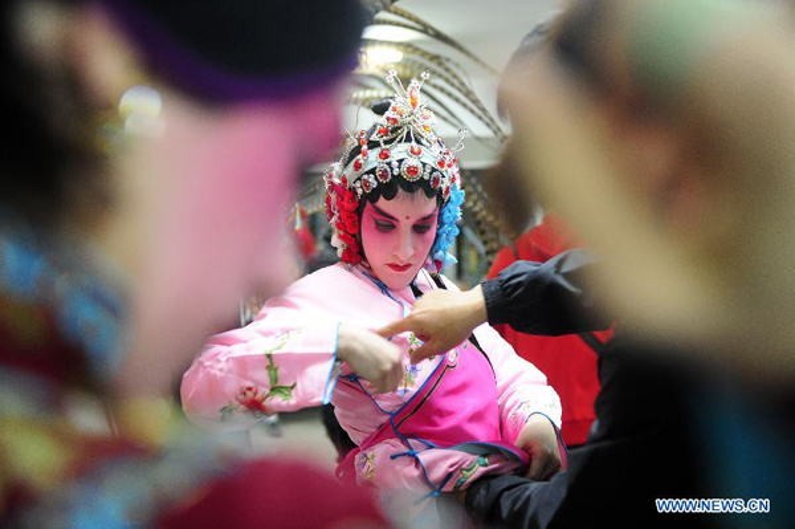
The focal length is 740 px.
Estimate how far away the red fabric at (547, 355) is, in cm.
95.3
